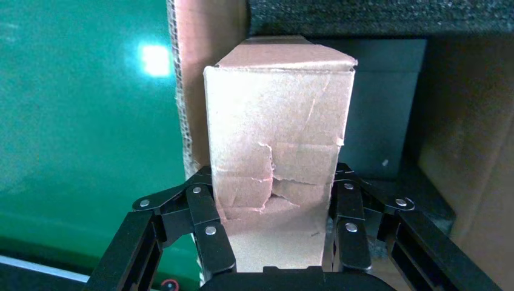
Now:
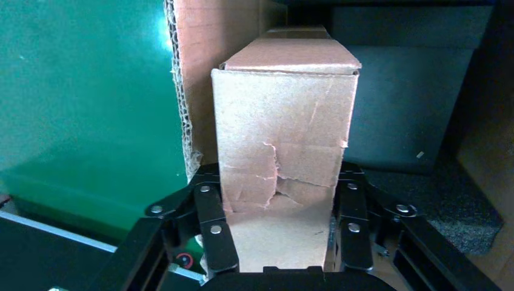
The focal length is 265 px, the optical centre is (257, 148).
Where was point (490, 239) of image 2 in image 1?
[447, 230]
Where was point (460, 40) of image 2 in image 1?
[406, 65]
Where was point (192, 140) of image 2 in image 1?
[192, 152]
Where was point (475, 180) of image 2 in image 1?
[432, 182]
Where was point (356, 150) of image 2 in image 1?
hidden
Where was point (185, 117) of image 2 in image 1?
[186, 134]
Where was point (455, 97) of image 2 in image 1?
[408, 112]
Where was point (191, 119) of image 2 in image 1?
[191, 134]
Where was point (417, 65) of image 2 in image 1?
[375, 85]
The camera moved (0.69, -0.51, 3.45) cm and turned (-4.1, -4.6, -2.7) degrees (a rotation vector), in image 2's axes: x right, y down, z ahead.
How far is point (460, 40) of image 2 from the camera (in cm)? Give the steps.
Same point in image 1: (406, 65)
Lens distortion: small
Corrected for the turn = (406, 65) rotated by (4.1, 4.6, 2.7) degrees = (444, 47)
Parallax in x = 444 - 460 = -16 px
Pixels from centre = 444 - 257 = 187 px
Depth = (focal length × move right - pixels from centre × move ahead) / parallax = (265 × 0.69 - 187 × 3.45) / (-16) = (182.85 - 645.15) / (-16) = -462.3 / (-16) = 28.9 cm
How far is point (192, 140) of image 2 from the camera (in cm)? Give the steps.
Same point in image 1: (192, 152)
Lens distortion: small
Corrected for the turn = (192, 152) rotated by (4.1, 4.6, 2.7) degrees = (214, 131)
Parallax in x = 214 - 192 = 22 px
Pixels from centre = 214 - 257 = -43 px
Depth = (focal length × move right - pixels from centre × move ahead) / parallax = (265 × 0.69 - (-43) × 3.45) / 22 = (182.85 - (-148.35)) / 22 = 331.2 / 22 = 15.1 cm
